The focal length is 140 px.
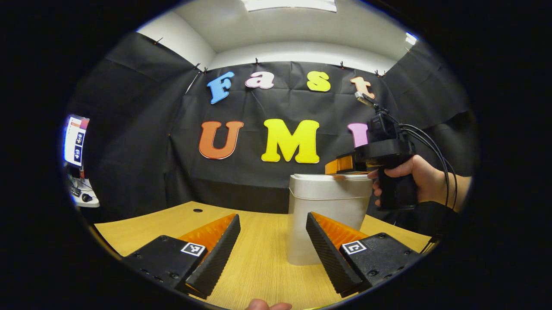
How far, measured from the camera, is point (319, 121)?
34.10 inches

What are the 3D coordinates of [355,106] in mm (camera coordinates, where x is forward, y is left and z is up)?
(817, -590, 430)

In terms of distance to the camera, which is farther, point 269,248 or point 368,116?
point 368,116

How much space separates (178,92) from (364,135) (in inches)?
57.11

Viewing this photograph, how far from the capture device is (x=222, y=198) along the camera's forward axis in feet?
2.613

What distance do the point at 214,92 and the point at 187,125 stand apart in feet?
1.281

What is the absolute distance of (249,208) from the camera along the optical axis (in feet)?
2.586

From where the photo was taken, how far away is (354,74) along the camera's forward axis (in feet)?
2.795

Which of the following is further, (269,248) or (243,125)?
(243,125)

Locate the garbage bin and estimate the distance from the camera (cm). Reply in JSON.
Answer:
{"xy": [327, 212], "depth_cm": 25.4}

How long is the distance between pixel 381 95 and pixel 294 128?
0.843 m

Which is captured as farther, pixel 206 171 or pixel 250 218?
pixel 206 171

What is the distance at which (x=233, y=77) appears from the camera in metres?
0.967

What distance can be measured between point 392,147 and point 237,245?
20.50 inches

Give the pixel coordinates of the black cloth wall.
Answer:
(142, 163)

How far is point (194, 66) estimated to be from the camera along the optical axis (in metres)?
0.857

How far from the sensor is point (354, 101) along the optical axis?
32.30 inches

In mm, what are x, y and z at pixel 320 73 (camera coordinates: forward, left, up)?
(925, -391, 817)

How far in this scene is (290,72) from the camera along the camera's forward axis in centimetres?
94.8
